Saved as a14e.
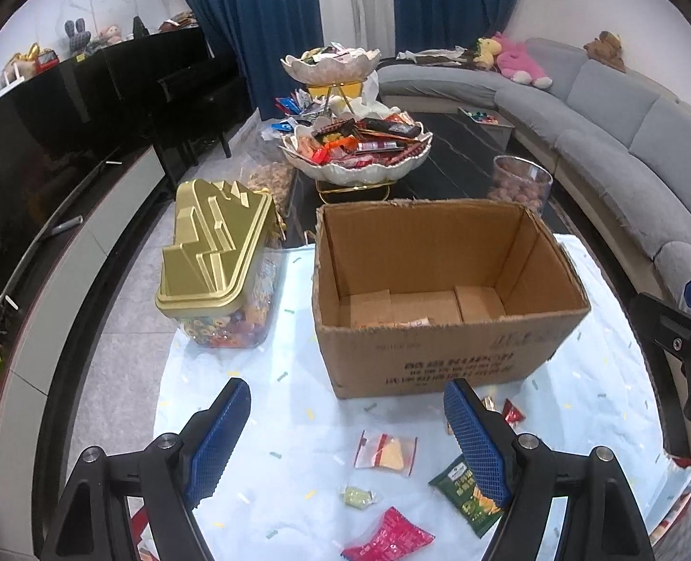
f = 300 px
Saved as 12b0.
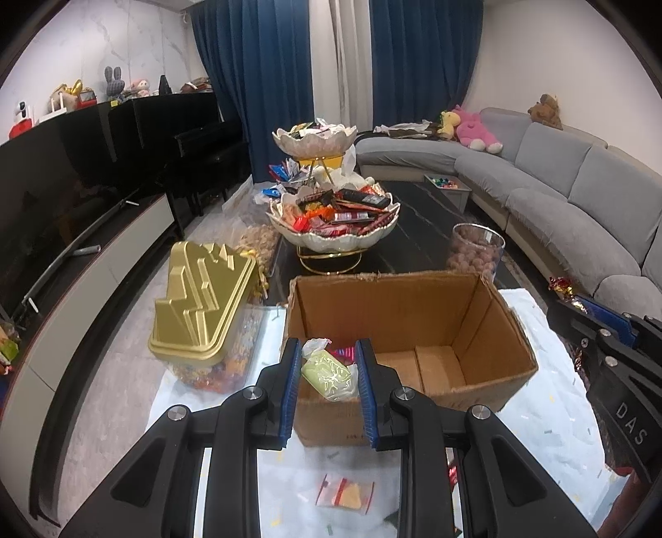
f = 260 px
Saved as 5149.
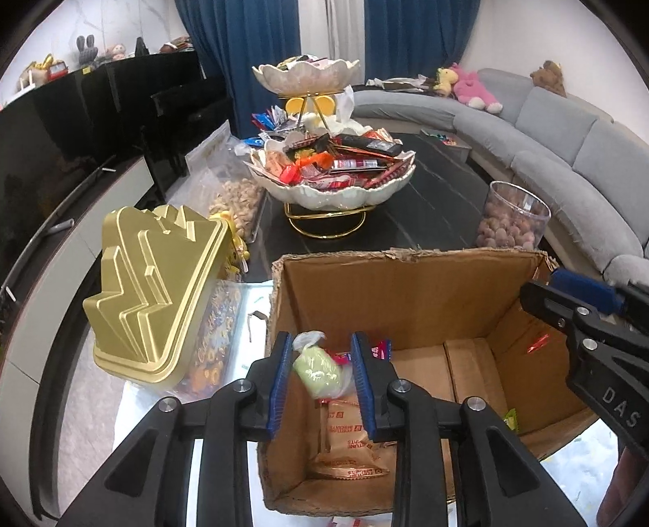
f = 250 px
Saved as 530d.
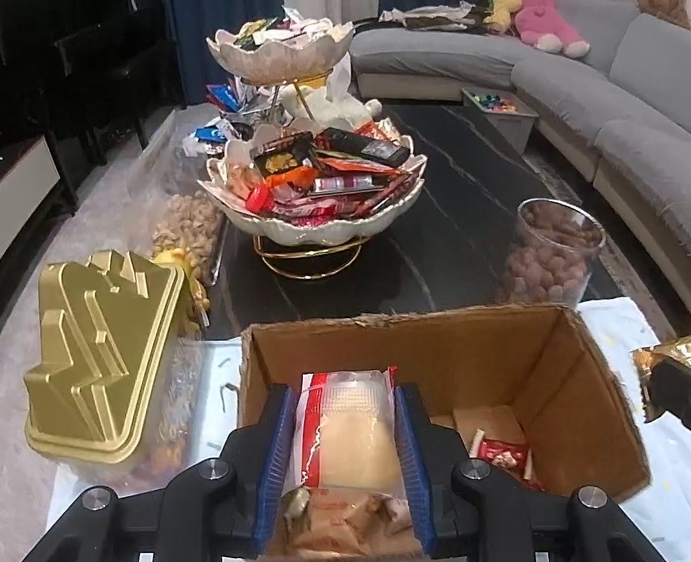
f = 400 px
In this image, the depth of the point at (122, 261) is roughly 32.2 cm.
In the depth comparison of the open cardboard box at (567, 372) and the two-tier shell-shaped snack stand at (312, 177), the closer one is the open cardboard box.
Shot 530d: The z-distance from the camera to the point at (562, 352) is 27.0 cm.
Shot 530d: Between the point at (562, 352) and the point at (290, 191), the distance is 33.9 cm.
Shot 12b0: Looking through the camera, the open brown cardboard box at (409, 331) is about 33.6 cm away.
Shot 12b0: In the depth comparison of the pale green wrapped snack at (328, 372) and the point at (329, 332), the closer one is the pale green wrapped snack at (328, 372).
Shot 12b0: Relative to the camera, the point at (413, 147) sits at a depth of 164.7 cm.
